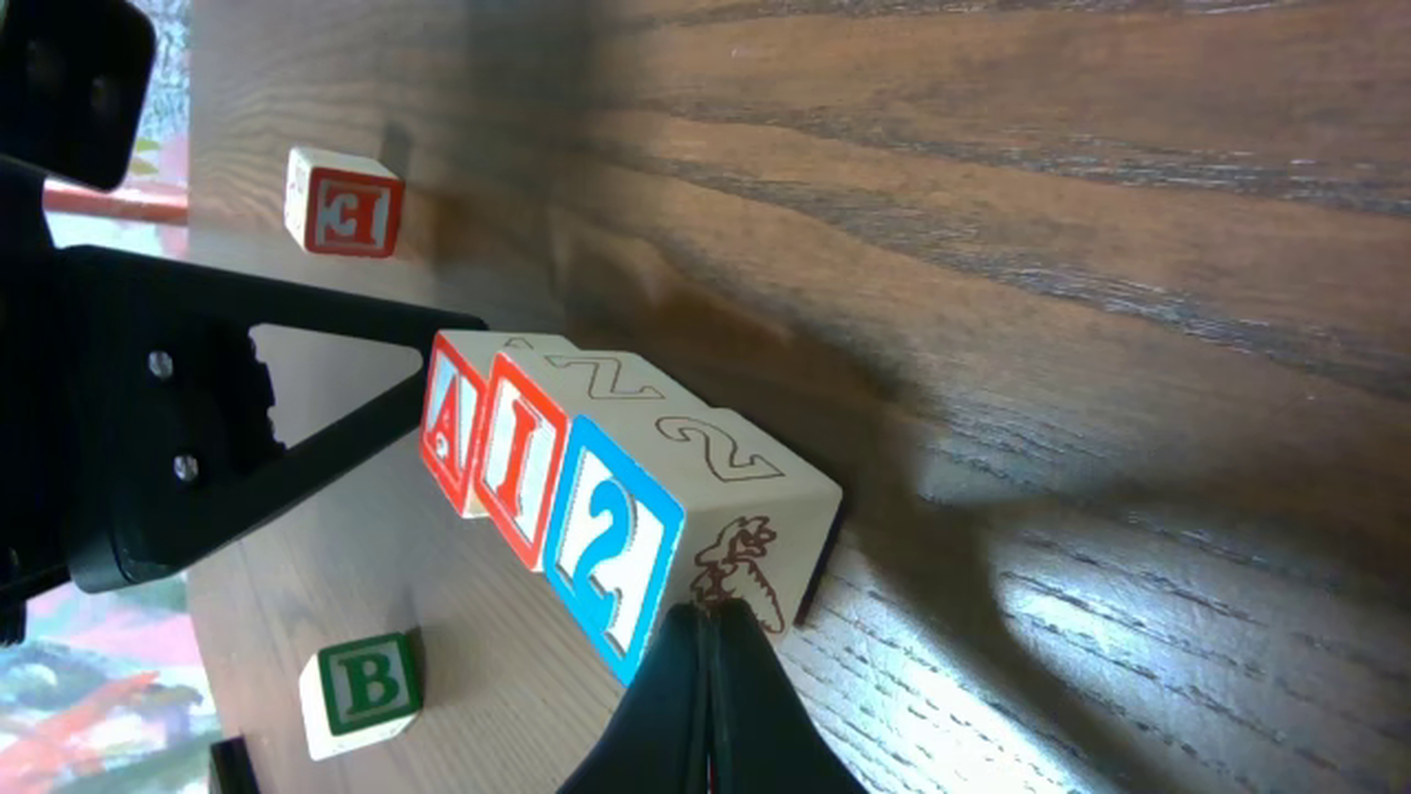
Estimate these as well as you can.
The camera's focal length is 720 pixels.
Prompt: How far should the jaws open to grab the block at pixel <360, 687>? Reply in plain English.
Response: 3.8 cm or so.

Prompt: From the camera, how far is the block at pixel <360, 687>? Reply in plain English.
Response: Close to 23.8 cm.

